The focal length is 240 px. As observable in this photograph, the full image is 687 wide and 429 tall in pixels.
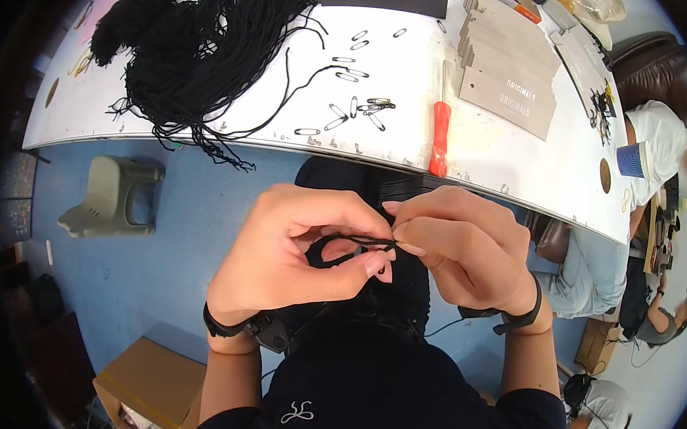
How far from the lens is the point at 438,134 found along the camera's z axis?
0.176 metres

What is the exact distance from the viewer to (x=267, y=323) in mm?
217

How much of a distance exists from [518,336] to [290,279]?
1.017 ft

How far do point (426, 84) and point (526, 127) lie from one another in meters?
0.121

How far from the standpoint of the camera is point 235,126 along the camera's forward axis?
0.164 m

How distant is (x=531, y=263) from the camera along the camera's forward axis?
103.2 centimetres

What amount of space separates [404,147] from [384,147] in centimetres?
1.6

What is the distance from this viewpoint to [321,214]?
120 millimetres

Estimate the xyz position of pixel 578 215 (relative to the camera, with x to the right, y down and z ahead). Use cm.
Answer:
(30.8, -0.3, 20.7)

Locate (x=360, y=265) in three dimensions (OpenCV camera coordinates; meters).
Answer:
(0.009, 0.026, 0.124)

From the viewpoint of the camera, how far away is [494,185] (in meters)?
0.189

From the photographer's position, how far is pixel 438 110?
6.90 inches

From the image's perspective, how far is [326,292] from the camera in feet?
0.403

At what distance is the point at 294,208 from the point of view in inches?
4.59

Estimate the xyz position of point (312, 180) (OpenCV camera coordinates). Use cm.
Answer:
(-6.5, -7.0, 49.8)

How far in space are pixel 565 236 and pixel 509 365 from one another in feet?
2.165

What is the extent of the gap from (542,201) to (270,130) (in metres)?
0.272
